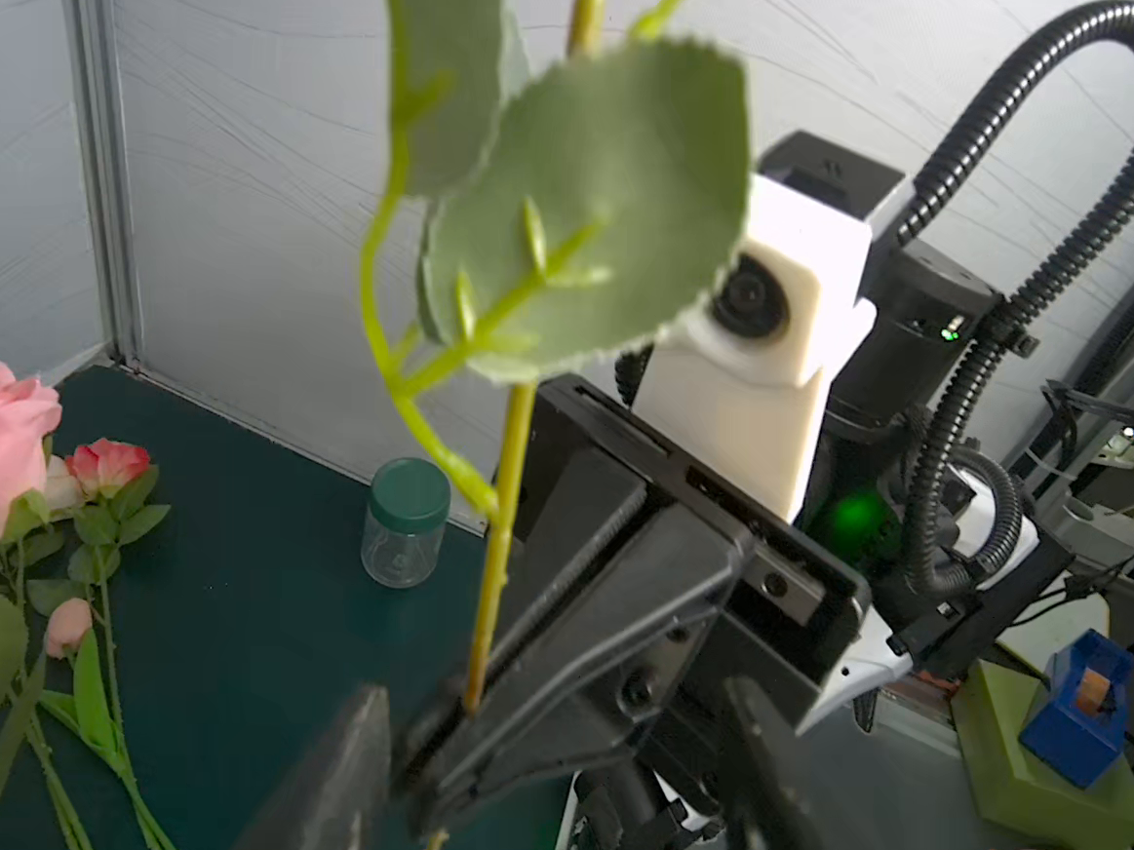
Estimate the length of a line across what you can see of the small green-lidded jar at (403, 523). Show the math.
Actual size ≈ 8.0 cm
Endpoints: (366, 517), (445, 530)
Size in the image = √((445 − 366)² + (530 − 517)²) = 80 px
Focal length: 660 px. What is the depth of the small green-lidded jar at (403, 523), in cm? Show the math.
Distance = focal length × actual size / size in the image = 660 × 8.0 / 80 = 66.0 cm
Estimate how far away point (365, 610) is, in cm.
68.4
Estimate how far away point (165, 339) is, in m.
0.875
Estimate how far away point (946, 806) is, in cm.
67.2
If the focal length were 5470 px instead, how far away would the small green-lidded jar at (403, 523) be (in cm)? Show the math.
Distance = focal length × actual size / size in the image = 5470 × 8.0 / 80 = 547.0 cm
